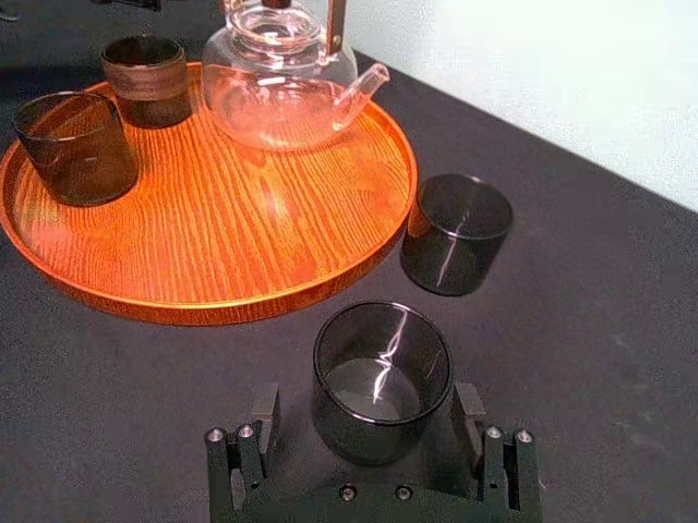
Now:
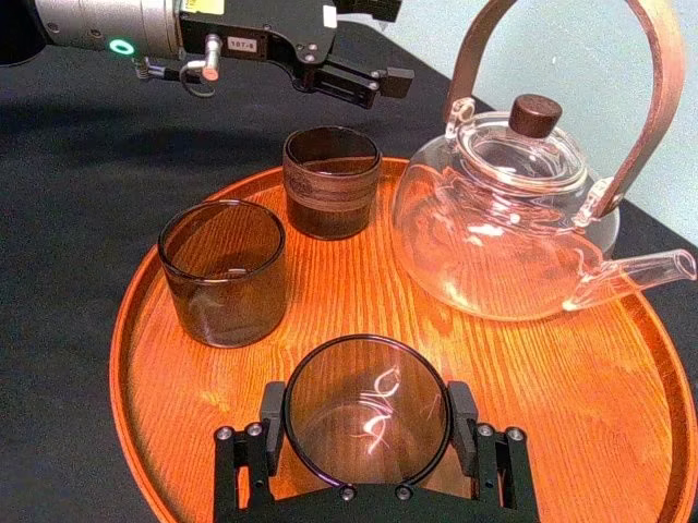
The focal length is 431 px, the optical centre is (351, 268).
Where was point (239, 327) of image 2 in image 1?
[101, 184]
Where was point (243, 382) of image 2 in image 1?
[117, 220]
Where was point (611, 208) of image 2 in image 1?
[336, 47]
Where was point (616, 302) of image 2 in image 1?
[379, 127]
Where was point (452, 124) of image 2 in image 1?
[228, 15]
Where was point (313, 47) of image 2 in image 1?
out of view
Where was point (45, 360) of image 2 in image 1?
out of view
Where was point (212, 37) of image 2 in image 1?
out of view
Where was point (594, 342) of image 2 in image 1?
[364, 152]
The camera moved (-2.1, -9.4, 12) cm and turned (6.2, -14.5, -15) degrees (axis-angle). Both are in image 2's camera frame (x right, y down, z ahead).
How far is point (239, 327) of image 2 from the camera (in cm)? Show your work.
In image 1: (101, 184)
Lens distortion: small
Without the rotation = (101, 184) rotated by (-6.2, 14.5, 15) degrees = (253, 196)
Shift in y = 196 − 327 = -131 px
Pixels from centre = 196 − 268 = -72 px
Depth = (focal length × move down − pixels from centre × move ahead) ÷ shift = (431 × (-9.4) − (-72) × 12) ÷ (-131) = (-4051.4 − (-864)) ÷ (-131) = -3187.4 ÷ (-131) = 24.3 cm
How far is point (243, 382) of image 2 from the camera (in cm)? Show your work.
In image 1: (117, 220)
Lens distortion: small
Without the rotation = (117, 220) rotated by (-6.2, 14.5, 15) degrees = (256, 229)
Shift in y = 229 − 382 = -153 px
Pixels from centre = 229 − 268 = -39 px
Depth = (focal length × move down − pixels from centre × move ahead) ÷ shift = (431 × (-9.4) − (-39) × 12) ÷ (-153) = (-4051.4 − (-468)) ÷ (-153) = -3583.4 ÷ (-153) = 23.4 cm
